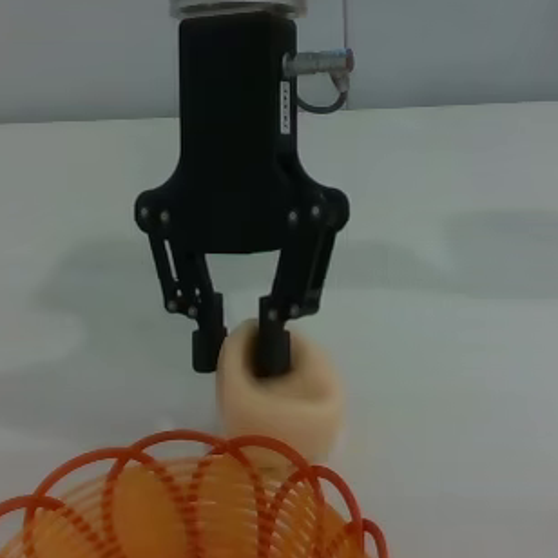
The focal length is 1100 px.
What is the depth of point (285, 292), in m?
0.431
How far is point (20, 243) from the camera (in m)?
0.682
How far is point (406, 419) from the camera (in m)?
0.480
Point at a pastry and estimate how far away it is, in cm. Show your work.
Location: (283, 395)
Edges: (218, 370), (343, 409)
Size in pixels = sqrt((343 - 218)^2 + (409 - 370)^2) = 131 px
Real size: about 5.1 cm
Distance from the camera = focal length * real size / size in pixels = 1100 * 5.1 / 131 = 42.8 cm
